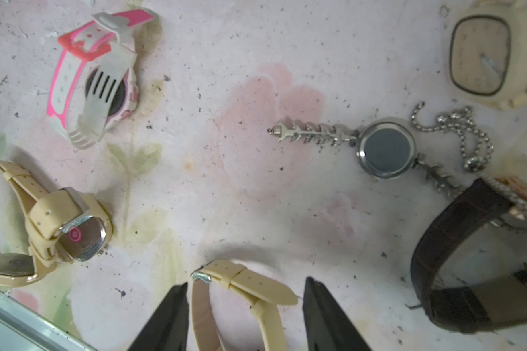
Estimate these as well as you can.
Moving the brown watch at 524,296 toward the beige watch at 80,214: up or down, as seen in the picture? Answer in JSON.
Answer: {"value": "up"}
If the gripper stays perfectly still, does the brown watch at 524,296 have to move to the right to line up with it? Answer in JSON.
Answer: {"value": false}
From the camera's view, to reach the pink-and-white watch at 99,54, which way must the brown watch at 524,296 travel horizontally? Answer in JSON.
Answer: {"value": "left"}
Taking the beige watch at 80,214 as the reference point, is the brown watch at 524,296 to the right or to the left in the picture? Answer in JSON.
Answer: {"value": "right"}
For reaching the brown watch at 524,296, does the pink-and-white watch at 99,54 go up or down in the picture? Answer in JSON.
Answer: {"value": "down"}
